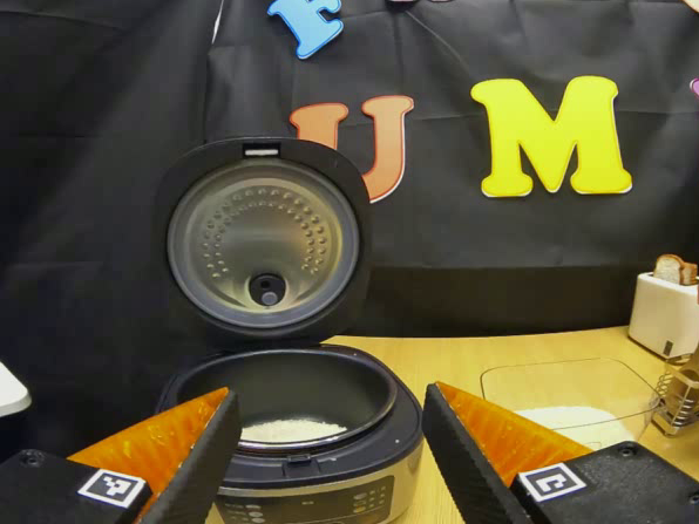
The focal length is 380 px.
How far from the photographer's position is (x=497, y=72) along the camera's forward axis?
0.640 meters

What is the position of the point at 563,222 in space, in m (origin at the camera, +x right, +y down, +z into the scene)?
(0.428, -0.082, 0.652)

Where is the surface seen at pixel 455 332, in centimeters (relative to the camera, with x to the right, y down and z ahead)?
(23.6, 18.0, 79.4)

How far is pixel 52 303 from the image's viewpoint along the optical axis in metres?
0.668

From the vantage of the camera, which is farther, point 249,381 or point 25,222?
point 25,222

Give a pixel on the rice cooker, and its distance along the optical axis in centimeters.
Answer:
(305, 444), 20.9 centimeters

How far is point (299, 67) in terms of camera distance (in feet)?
2.750

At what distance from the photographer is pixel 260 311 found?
37.1 cm

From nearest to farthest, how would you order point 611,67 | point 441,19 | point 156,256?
point 156,256, point 611,67, point 441,19

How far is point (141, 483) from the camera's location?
64 mm

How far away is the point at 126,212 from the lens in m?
0.797

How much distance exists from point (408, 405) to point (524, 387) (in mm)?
360

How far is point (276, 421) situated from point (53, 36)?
1.018 meters

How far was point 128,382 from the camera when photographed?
813 mm

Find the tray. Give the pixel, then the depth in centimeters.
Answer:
(572, 386), 49.4 centimeters

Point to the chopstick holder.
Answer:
(686, 388)

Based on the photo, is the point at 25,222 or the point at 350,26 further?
the point at 350,26

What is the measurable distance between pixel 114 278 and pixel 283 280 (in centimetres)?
65.9

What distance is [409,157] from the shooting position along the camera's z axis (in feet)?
2.487

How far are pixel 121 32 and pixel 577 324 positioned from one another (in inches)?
54.49
